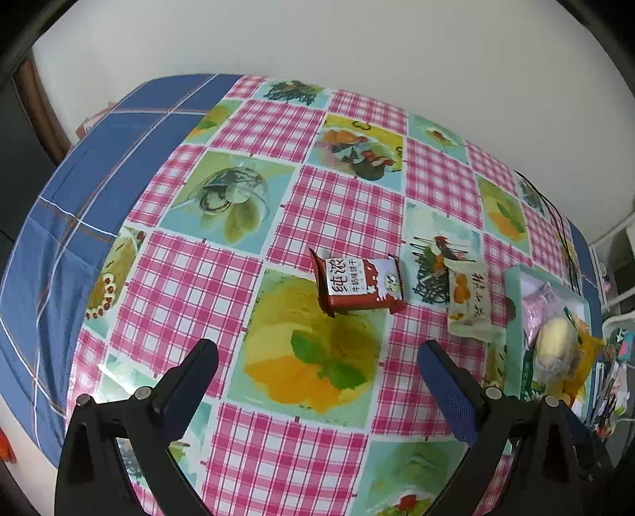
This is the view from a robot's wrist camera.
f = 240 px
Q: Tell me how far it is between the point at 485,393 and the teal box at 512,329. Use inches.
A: approximately 9 in
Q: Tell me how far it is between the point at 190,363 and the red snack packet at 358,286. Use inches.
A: approximately 5 in
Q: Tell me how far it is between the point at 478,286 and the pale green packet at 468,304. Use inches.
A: approximately 1 in
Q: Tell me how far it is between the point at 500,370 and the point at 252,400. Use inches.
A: approximately 10 in
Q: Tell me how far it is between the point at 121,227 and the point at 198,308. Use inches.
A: approximately 5 in
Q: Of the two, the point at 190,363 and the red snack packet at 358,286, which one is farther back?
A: the red snack packet at 358,286
